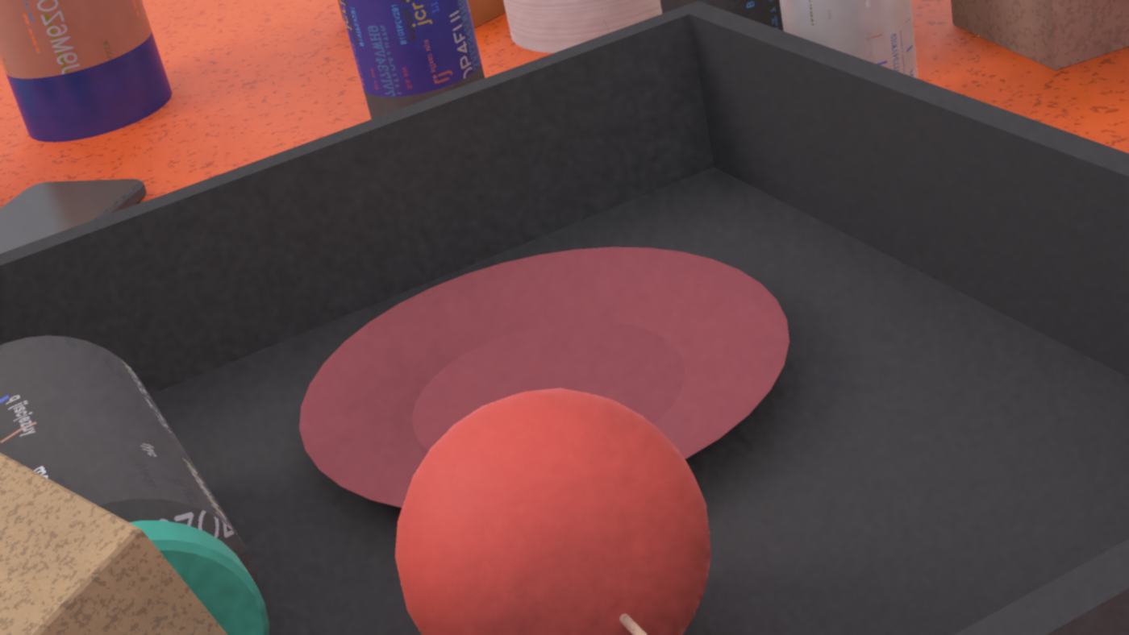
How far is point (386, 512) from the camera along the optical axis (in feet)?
1.74

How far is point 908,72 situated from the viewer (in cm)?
69.9

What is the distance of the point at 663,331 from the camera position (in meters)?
0.59

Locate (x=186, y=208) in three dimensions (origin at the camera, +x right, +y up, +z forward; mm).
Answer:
(-144, 42, 614)

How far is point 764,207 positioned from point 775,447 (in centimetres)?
17.9

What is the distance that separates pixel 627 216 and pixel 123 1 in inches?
15.25

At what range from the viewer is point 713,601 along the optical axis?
0.46m

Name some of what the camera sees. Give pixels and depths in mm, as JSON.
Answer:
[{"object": "plate", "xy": [542, 335], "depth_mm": 606}]

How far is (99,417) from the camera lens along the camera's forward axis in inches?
18.62

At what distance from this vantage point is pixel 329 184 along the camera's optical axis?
638 mm

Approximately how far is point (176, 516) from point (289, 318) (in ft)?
0.74

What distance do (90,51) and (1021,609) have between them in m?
0.72

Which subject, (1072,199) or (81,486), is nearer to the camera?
(81,486)

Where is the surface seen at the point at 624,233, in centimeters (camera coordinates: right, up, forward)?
(2.5, 3.6, 67.9)

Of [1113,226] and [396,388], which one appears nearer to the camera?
[1113,226]

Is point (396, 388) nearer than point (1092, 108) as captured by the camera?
Yes

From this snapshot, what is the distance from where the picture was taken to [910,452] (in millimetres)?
503

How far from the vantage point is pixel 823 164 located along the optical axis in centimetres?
63.5
